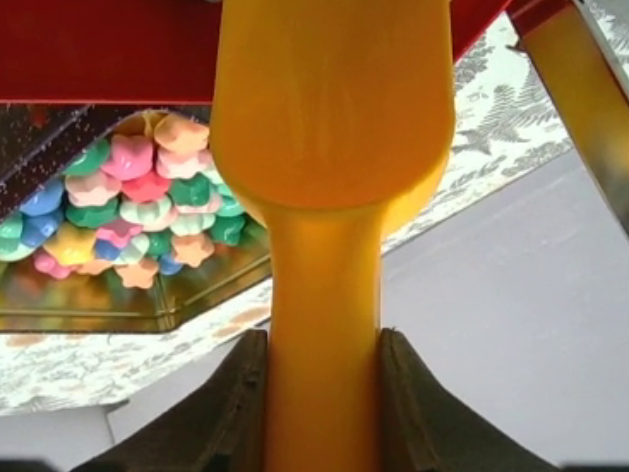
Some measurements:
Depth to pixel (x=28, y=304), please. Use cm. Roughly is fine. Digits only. 34
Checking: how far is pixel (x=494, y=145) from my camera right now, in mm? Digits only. 449
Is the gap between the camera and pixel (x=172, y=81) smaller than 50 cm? Yes
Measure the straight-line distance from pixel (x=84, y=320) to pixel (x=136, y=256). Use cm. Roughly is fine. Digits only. 4
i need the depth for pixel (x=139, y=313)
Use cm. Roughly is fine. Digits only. 39
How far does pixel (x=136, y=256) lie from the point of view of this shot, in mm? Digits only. 360
